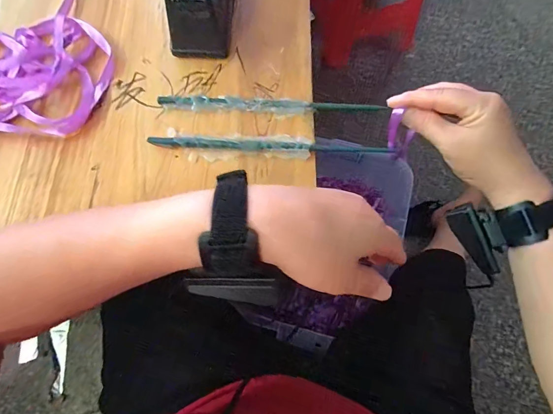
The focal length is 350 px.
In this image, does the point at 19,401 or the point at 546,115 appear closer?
the point at 19,401

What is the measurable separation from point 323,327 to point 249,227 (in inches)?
26.54

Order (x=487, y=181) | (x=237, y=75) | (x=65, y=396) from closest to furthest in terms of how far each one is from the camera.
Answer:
(x=487, y=181)
(x=237, y=75)
(x=65, y=396)

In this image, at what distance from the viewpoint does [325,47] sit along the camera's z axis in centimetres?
122.1

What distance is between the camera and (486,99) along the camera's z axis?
0.303 metres

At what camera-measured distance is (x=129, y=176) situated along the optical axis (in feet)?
1.065

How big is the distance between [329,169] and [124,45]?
0.622 meters

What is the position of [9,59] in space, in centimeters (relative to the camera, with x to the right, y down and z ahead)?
(-27.3, -15.1, 35.9)

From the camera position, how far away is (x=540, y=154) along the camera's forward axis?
3.848 feet

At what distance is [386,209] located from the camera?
87.3 cm

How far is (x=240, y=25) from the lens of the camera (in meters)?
0.400

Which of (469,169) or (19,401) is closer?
(469,169)

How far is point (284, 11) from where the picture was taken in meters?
0.408

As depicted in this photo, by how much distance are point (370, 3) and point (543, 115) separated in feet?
2.401

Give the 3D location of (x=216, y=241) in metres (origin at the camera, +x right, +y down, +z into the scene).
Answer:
(-0.034, 0.020, 0.200)

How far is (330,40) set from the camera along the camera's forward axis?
120.9 cm

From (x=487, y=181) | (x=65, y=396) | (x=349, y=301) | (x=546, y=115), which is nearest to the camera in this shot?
(x=487, y=181)

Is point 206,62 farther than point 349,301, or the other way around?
point 349,301

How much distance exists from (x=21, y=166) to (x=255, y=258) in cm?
26.1

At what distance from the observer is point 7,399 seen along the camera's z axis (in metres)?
0.903

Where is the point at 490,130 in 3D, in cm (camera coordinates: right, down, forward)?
(18.6, -6.7, 30.3)

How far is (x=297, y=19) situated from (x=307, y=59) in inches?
2.34

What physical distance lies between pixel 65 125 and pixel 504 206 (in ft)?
1.375
